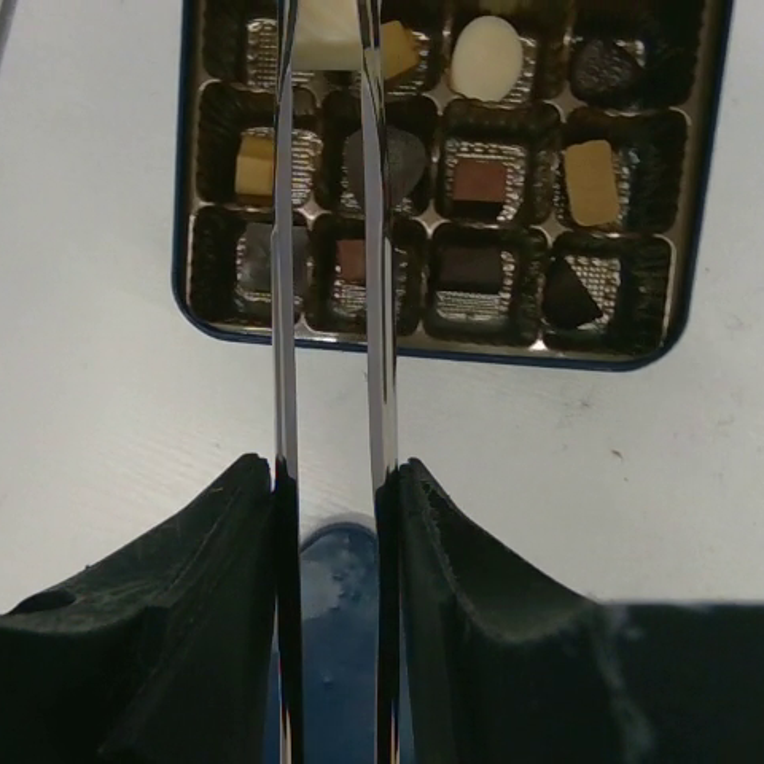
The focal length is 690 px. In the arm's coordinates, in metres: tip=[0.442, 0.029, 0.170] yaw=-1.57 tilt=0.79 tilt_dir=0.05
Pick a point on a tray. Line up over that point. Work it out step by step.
Tray: at (626, 255)
Where the gripper would land: (367, 396)
Error right in the picture ≈ 0.100 m
Error up in the picture ≈ 0.058 m
Picture right, in the arm's axes = (cos(yaw), sin(yaw)) = (cos(-1.57), sin(-1.57)) = (0.001, -1.000)
Picture up, in the arm's axes = (-sin(yaw), cos(yaw)) = (1.000, 0.001)
Move = error right × picture right + error up × picture up = 0.100 × (0.001, -1.000) + 0.058 × (1.000, 0.001) = (0.058, -0.100) m
Goal = tip + move = (0.442, 0.029) + (0.058, -0.100) = (0.500, -0.071) m
Distance to move = √(0.058² + (-0.100)²) = 0.116 m
Lined up before the move (within 0.02 m)? 0.116 ≥ 0.02, so no
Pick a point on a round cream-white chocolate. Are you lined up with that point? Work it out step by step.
Round cream-white chocolate: at (486, 59)
Where the gripper would land: (367, 396)
Error right in the picture ≈ 0.046 m
Error up in the picture ≈ 0.132 m
Picture right, in the arm's axes = (cos(yaw), sin(yaw)) = (cos(-1.57), sin(-1.57)) = (0.001, -1.000)
Picture up, in the arm's axes = (-sin(yaw), cos(yaw)) = (1.000, 0.001)
Move = error right × picture right + error up × picture up = 0.046 × (0.001, -1.000) + 0.132 × (1.000, 0.001) = (0.132, -0.046) m
Goal = tip + move = (0.442, 0.029) + (0.132, -0.046) = (0.574, -0.017) m
Distance to move = √(0.132² + (-0.046)²) = 0.140 m
Lined up (within 0.02 m)? 0.140 ≥ 0.02, so no
